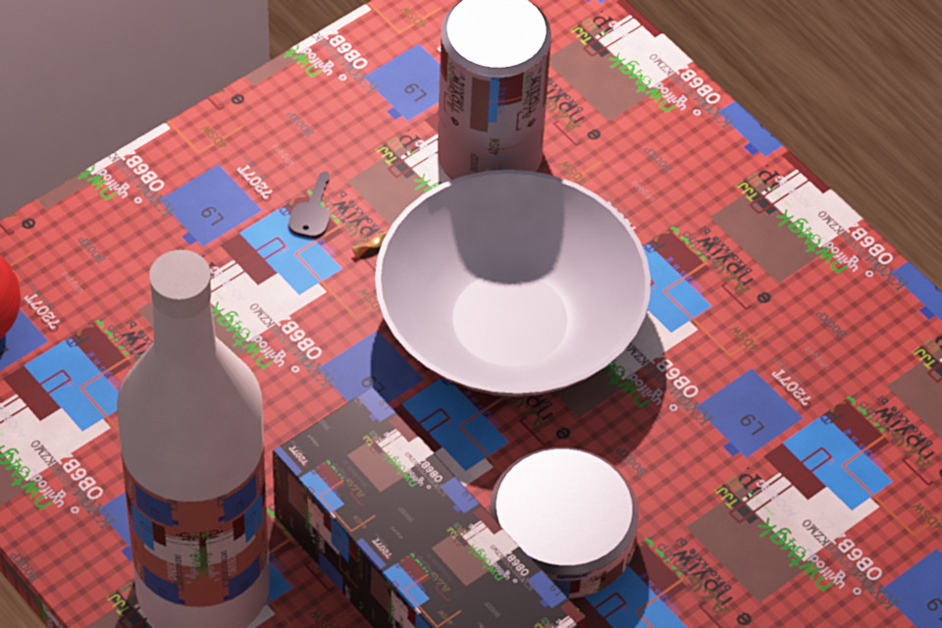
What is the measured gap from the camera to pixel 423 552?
178.4cm

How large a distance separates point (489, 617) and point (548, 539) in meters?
0.088

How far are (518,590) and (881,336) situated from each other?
0.325m

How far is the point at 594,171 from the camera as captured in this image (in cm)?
203.1

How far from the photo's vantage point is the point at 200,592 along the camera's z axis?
1783 millimetres

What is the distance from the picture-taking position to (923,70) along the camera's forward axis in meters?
3.145

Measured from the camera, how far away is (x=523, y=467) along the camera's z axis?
1861mm

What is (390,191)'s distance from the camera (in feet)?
6.617

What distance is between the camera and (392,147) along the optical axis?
6.683 ft

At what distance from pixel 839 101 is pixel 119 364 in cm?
133.1

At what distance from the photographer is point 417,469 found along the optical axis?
1815 millimetres

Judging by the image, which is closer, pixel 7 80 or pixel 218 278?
pixel 218 278

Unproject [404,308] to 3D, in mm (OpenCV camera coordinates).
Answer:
(-40, -3, 1939)

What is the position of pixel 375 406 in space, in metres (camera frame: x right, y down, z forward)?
(-0.054, 0.052, 1.839)

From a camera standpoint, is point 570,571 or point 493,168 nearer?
point 570,571

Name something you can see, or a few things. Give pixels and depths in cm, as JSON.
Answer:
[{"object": "can", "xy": [569, 516], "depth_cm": 184.3}, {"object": "bowl", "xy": [512, 282], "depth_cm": 197.5}]

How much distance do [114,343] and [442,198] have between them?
216mm

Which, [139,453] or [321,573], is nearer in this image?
[139,453]
